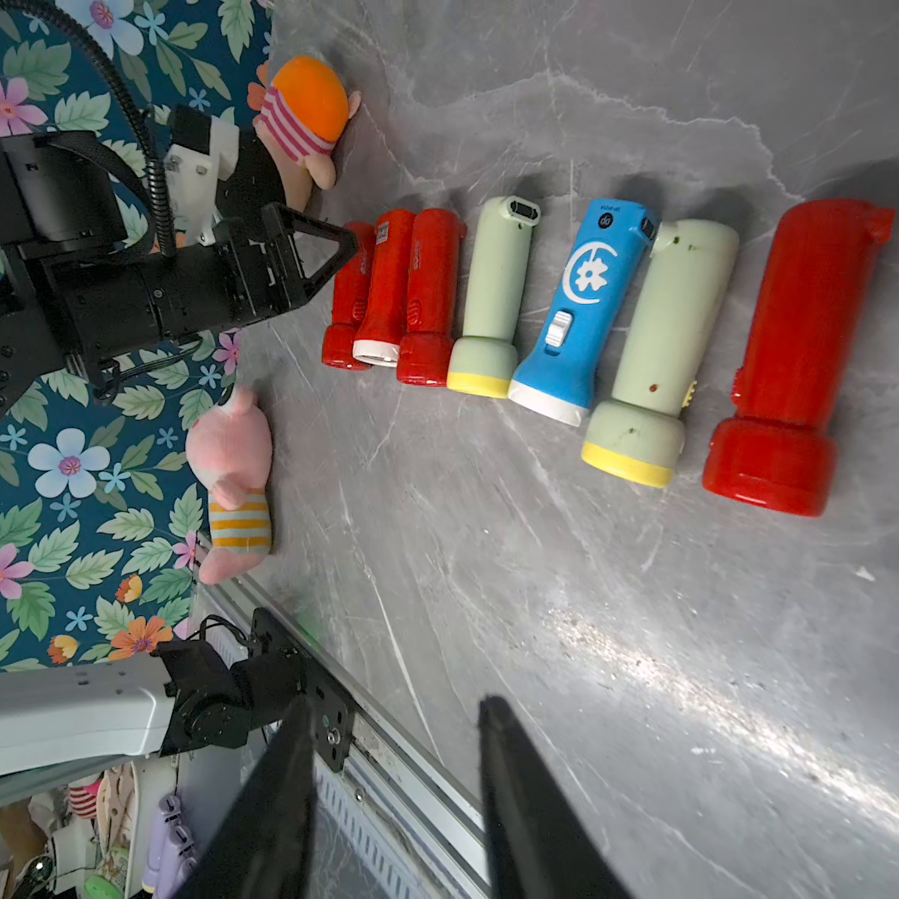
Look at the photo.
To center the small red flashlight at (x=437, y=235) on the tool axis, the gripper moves 0.036 metres to the right and 0.047 metres up.
